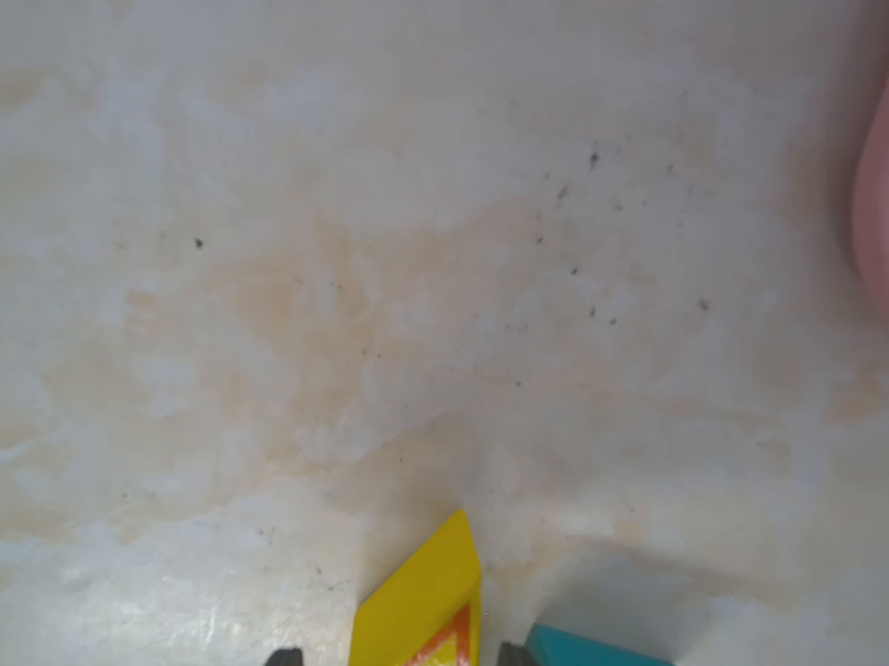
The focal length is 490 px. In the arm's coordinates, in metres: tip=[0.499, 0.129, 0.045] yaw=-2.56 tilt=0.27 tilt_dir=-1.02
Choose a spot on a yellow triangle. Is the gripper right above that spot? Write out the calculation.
Yellow triangle: pixel (419, 597)
Spot straight below the gripper: (407, 638)
Offset right in the picture ≈ 0.003 m
Offset up in the picture ≈ 0.004 m
Picture right, in the arm's axes = (cos(yaw), sin(yaw)) = (cos(-2.56), sin(-2.56)) = (-0.836, -0.549)
Picture up, in the arm's axes = (-sin(yaw), cos(yaw)) = (0.549, -0.836)
Move = offset right × picture right + offset up × picture up = 0.003 × (-0.836, -0.549) + 0.004 × (0.549, -0.836) = (0.000, -0.005) m
New position = tip + move = (0.499, 0.129) + (0.000, -0.005) = (0.499, 0.124) m
Distance to move = √(0.000² + (-0.005)²) = 0.005 m
Lined up (within 0.02 m)? 0.005 < 0.02, so yes
